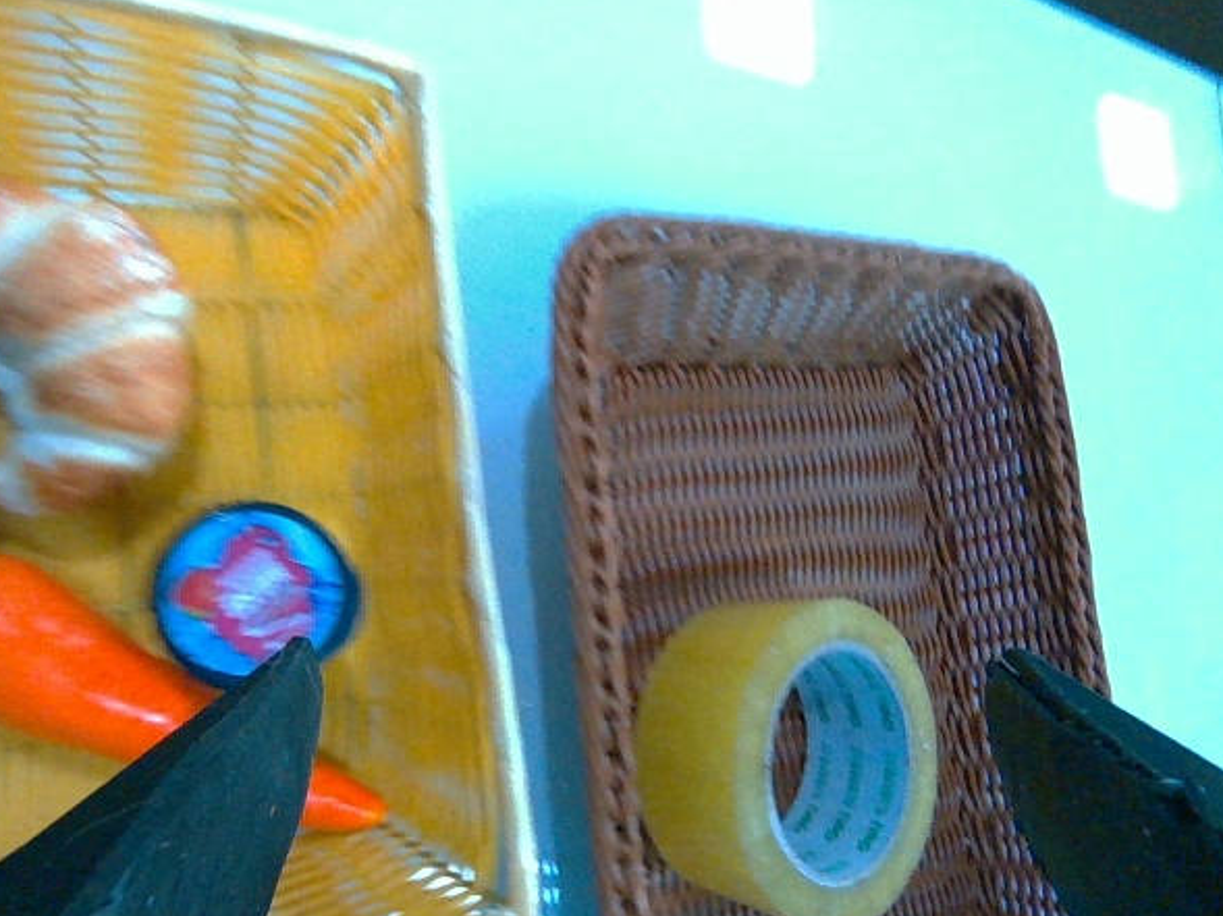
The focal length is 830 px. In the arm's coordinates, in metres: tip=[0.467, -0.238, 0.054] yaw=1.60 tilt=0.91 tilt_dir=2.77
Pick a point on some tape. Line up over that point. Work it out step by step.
Tape: pixel (790, 759)
Going straight down, the gripper lands at: (315, 714)
Offset right in the picture ≈ 0.193 m
Offset up in the picture ≈ -0.013 m
Picture right, in the arm's axes = (cos(yaw), sin(yaw)) = (cos(1.60), sin(1.60)) = (-0.029, 1.000)
Picture up, in the arm's axes = (-sin(yaw), cos(yaw)) = (-1.000, -0.029)
Move = offset right × picture right + offset up × picture up = 0.193 × (-0.029, 1.000) + (-0.013) × (-1.000, -0.029) = (0.007, 0.193) m
New position = tip + move = (0.467, -0.238) + (0.007, 0.193) = (0.474, -0.045) m
Length of the move = √(0.007² + 0.193²) = 0.193 m
Lined up already (within 0.02 m)? 0.193 ≥ 0.02, so no
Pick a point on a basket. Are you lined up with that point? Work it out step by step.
Basket: pixel (800, 260)
Going straight down, the gripper lands at: (315, 714)
Offset right in the picture ≈ 0.153 m
Offset up in the picture ≈ 0.175 m
Picture right, in the arm's axes = (cos(yaw), sin(yaw)) = (cos(1.60), sin(1.60)) = (-0.029, 1.000)
Picture up, in the arm's axes = (-sin(yaw), cos(yaw)) = (-1.000, -0.029)
Move = offset right × picture right + offset up × picture up = 0.153 × (-0.029, 1.000) + 0.175 × (-1.000, -0.029) = (-0.179, 0.148) m
New position = tip + move = (0.467, -0.238) + (-0.179, 0.148) = (0.288, -0.090) m
Length of the move = √((-0.179)² + 0.148²) = 0.232 m
Lined up (within 0.02 m)? 0.232 ≥ 0.02, so no
